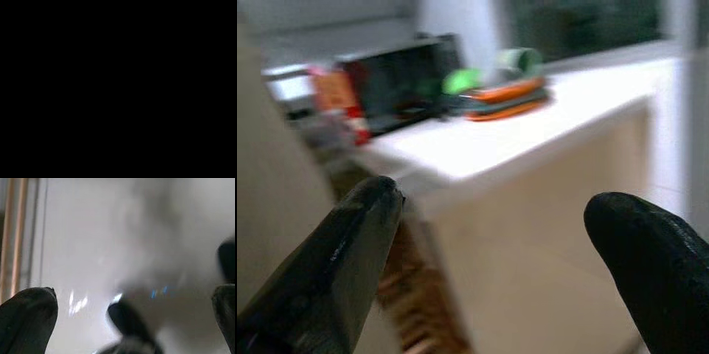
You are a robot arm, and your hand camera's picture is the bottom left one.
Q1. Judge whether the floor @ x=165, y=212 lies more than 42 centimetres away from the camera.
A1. yes

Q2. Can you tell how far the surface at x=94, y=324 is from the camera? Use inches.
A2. 25.1 inches

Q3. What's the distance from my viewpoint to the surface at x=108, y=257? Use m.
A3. 0.639 metres

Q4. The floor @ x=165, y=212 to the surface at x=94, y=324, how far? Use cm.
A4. 32.8 centimetres

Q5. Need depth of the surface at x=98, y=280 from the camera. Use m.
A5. 0.641 metres

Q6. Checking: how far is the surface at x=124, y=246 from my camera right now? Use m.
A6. 0.637 metres

